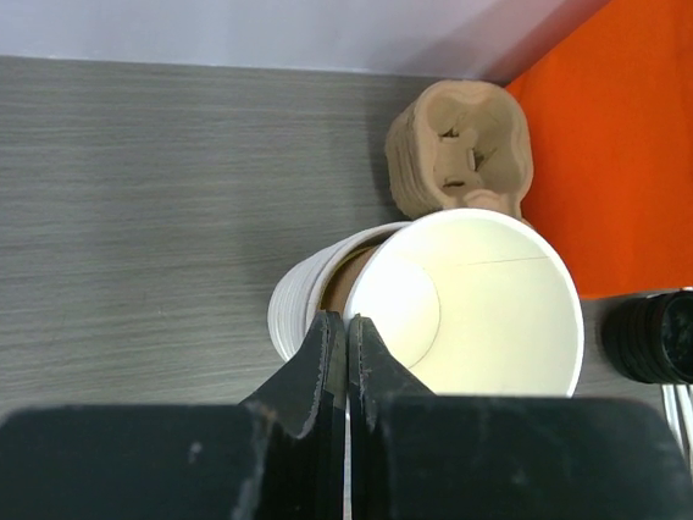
camera range to the spot at (210, 131) ... 44.4 cm
point-to-point distance the spot at (210, 131)–the spot at (242, 23) ... 9.9 cm
the spot at (475, 29) depth ... 42.1 cm
measured distance the spot at (558, 49) to the spot at (570, 172) ... 10.7 cm
Distance (the spot at (475, 29), the spot at (114, 16)) ... 29.7 cm
lens-to-spot at (149, 385) distance ... 40.3 cm
